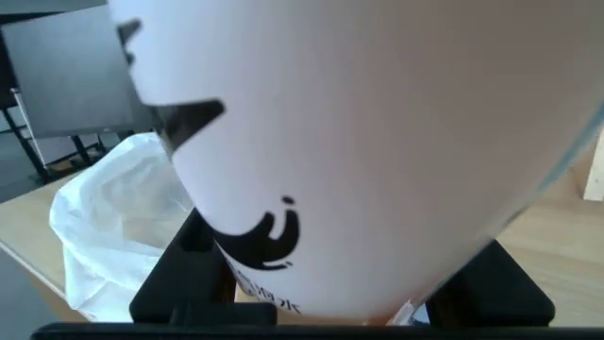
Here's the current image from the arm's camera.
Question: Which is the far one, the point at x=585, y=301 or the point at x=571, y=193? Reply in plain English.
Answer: It's the point at x=571, y=193.

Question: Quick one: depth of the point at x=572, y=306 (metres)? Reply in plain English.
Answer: 0.266 metres, roughly.

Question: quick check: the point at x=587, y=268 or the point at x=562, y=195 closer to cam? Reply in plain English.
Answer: That's the point at x=587, y=268.

